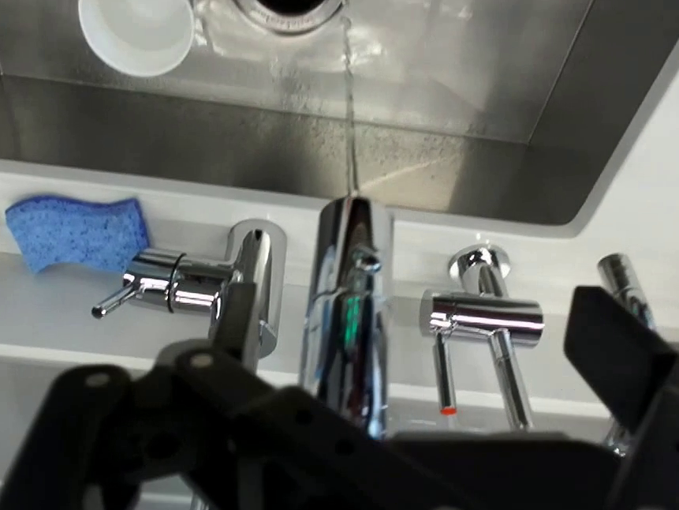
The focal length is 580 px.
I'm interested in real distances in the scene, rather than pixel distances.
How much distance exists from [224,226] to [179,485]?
0.209m

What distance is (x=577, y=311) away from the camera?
16.0 centimetres

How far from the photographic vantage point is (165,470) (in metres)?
0.114

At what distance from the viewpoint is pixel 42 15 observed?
20.46 inches

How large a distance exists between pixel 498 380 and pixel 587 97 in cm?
26.8

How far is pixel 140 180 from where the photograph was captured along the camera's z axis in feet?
1.564

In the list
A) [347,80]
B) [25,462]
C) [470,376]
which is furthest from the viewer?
[347,80]

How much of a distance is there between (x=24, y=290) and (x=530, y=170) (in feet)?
1.622

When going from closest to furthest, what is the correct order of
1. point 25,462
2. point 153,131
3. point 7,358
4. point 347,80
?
point 25,462, point 7,358, point 153,131, point 347,80

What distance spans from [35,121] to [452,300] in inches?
15.94

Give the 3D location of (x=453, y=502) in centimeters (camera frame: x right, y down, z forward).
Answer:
(1.4, 3.1, 7.4)

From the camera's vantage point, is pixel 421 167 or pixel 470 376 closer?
pixel 470 376

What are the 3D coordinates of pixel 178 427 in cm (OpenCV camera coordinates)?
(-3.2, 3.4, 11.3)

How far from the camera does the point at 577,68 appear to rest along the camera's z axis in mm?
554

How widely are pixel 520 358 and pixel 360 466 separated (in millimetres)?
481

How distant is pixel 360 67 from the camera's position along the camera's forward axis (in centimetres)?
57.2

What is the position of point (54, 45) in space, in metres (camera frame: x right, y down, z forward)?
(-0.275, -0.202, 0.538)

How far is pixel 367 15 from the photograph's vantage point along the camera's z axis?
0.538 m

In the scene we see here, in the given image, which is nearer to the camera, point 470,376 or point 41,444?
point 41,444

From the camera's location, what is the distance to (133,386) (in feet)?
0.363

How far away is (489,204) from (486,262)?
2.35 inches

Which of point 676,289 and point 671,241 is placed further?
point 676,289

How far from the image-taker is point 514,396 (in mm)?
435
